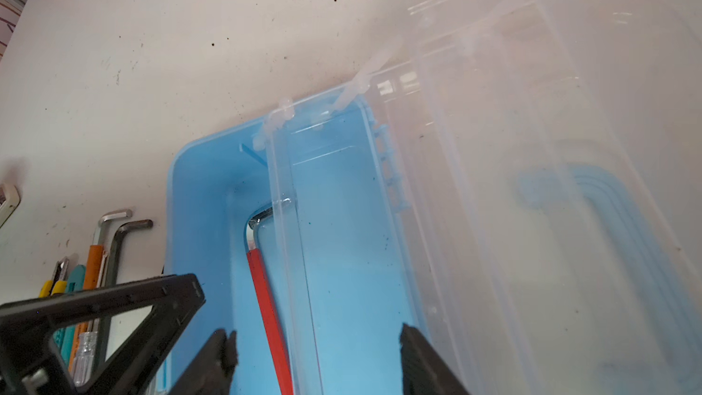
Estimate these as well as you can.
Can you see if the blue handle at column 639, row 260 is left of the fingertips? no
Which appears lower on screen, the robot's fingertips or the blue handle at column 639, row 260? the robot's fingertips
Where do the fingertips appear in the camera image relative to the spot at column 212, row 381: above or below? above
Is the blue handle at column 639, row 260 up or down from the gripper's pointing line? down
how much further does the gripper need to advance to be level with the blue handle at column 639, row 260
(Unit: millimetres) 79
